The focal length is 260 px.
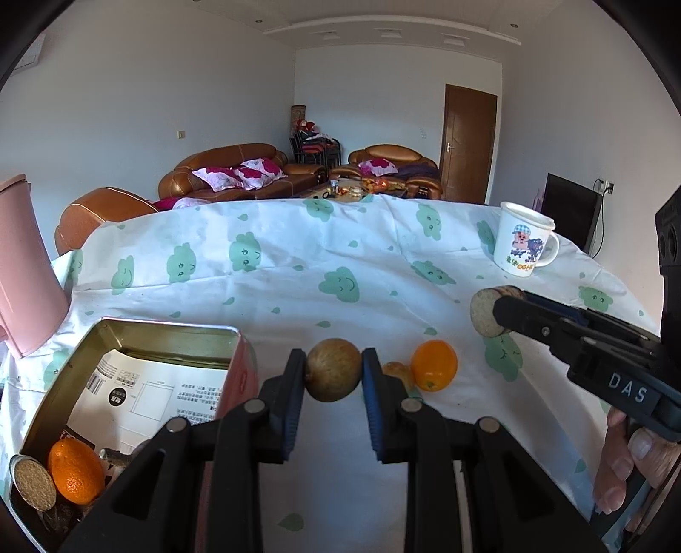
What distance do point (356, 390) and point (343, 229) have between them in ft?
0.78

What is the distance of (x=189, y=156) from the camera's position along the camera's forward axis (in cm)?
227.2

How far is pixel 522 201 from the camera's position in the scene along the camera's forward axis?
257.8 centimetres

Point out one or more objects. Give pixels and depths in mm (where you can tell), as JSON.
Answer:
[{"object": "open metal tin", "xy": [141, 336], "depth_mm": 170}, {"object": "brown door", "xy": [468, 141], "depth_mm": 3299}, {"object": "flat round brown disc", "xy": [32, 483]}, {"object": "round brownish-green fruit", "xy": [334, 370], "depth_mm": 103}, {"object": "small brownish fruit", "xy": [398, 372]}]

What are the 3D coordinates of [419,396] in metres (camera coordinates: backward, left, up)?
(-0.171, -0.063, -0.077)

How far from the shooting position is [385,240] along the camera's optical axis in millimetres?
368

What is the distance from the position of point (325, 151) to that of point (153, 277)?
12.986 ft

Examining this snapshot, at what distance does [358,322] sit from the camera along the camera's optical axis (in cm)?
24.0

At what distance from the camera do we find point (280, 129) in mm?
3632

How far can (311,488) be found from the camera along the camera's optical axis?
0.381ft

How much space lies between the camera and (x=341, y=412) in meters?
0.16

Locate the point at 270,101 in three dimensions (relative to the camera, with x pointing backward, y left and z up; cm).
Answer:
(-316.2, 97.9, 295.2)

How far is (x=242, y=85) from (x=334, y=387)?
3.93m

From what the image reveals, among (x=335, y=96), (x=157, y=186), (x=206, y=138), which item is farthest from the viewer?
(x=335, y=96)

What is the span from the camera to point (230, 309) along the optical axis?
0.25 meters

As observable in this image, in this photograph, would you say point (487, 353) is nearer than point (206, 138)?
Yes

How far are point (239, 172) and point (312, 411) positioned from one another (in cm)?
272.5

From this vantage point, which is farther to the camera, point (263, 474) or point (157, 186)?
point (157, 186)
